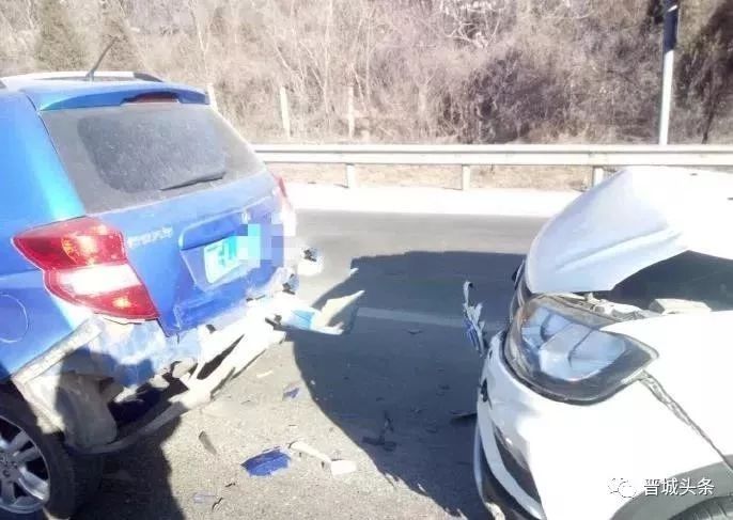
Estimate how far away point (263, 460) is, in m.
3.162
